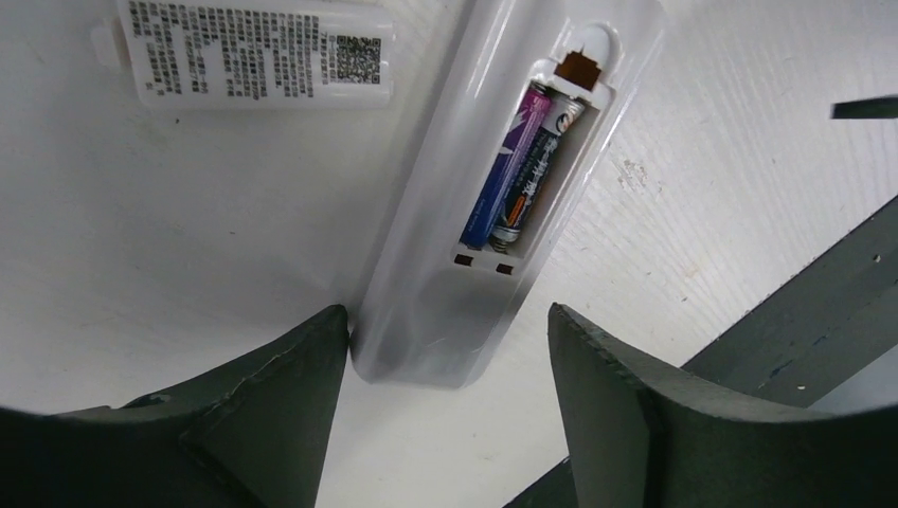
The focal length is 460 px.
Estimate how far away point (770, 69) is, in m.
0.145
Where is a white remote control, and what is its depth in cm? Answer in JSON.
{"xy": [467, 287], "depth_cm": 13.2}
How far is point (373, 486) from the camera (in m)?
0.208
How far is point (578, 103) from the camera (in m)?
0.112
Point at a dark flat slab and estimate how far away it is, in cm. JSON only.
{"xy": [815, 307], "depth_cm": 22.9}
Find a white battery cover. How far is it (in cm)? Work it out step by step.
Pixel: (254, 54)
Edges: (127, 55), (392, 55)
Apparent size = 392 − 127 = 265 px
Real size ≈ 5.7 cm
Depth = focal length × real size / apparent size = 460 × 5.7 / 265 = 9.9 cm
